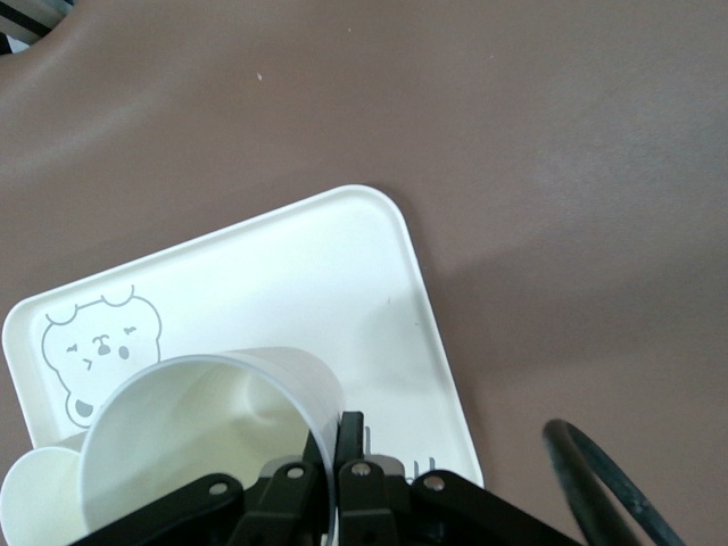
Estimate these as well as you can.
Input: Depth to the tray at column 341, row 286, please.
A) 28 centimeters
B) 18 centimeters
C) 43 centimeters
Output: A)
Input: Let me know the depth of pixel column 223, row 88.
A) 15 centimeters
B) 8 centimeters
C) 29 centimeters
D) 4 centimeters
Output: C)
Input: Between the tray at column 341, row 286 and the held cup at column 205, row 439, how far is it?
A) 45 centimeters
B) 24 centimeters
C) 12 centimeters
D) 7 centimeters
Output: C)
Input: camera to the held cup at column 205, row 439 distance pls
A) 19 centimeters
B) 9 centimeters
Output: A)
